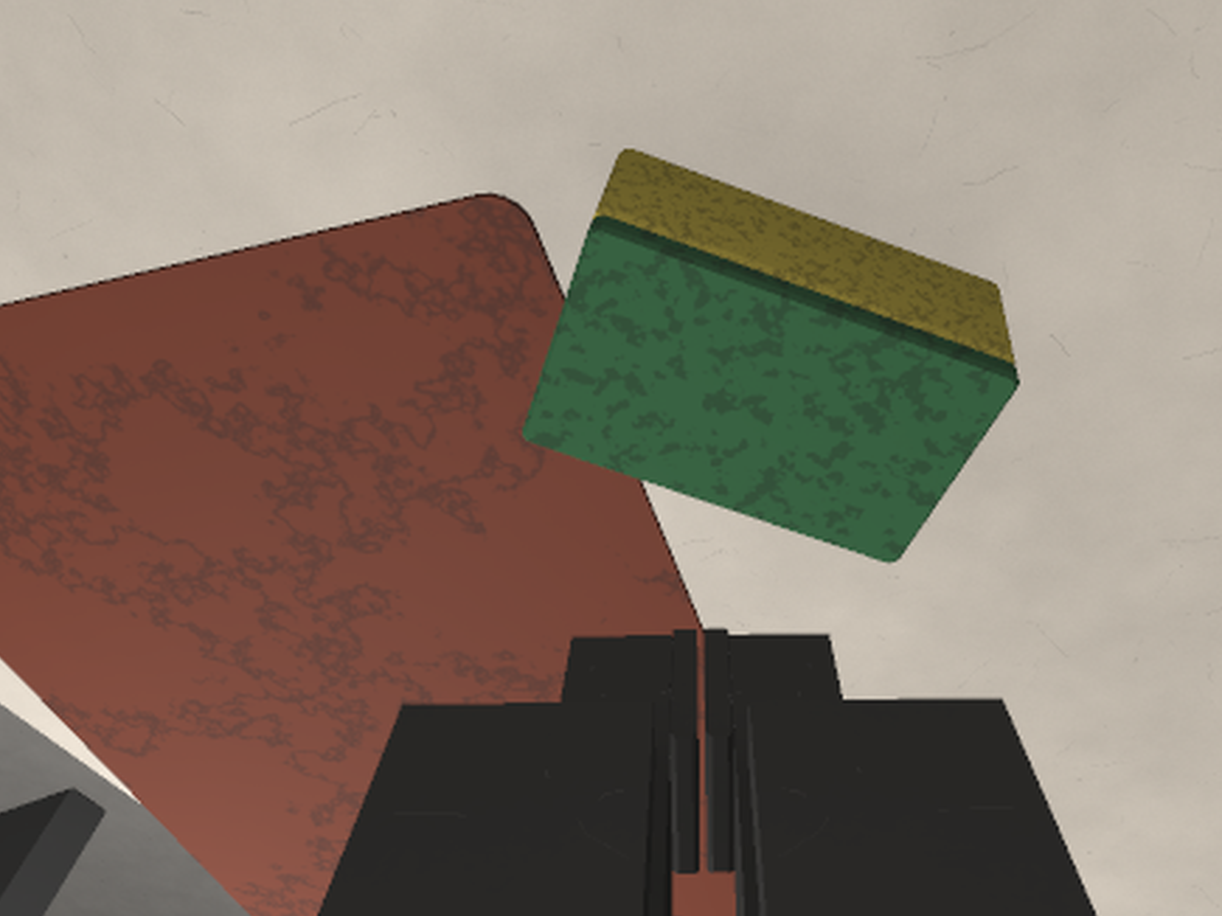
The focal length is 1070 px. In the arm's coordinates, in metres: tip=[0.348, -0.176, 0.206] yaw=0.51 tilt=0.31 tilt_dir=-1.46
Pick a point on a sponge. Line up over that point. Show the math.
Sponge: at (771, 361)
Where the gripper would land: (782, 81)
Gap right in the picture: about 0.001 m
Gap up in the picture: about -0.045 m
Picture right, in the arm's axes = (cos(yaw), sin(yaw)) = (cos(0.51), sin(0.51)) = (0.873, 0.488)
Picture up, in the arm's axes = (-sin(yaw), cos(yaw)) = (-0.488, 0.873)
Move = gap right * picture right + gap up * picture up = 0.001 * (0.873, 0.488) + (-0.045) * (-0.488, 0.873) = (0.023, -0.039) m
Target = tip + move = (0.348, -0.176) + (0.023, -0.039) = (0.371, -0.215) m
Distance to move = sqrt(0.023^2 + (-0.039)^2) = 0.045 m
Already lined up (within 0.02 m)? 0.045 >= 0.02, so no
